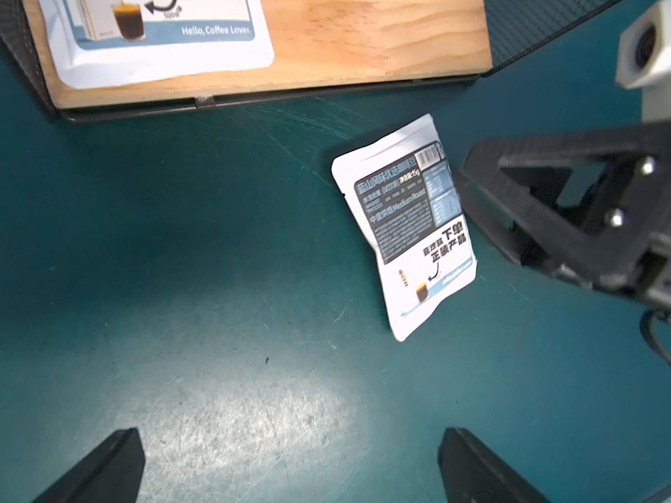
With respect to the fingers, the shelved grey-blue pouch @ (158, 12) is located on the left.
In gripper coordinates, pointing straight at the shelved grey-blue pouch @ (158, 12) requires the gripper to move up.
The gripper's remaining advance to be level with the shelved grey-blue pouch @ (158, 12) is 10.9 cm.
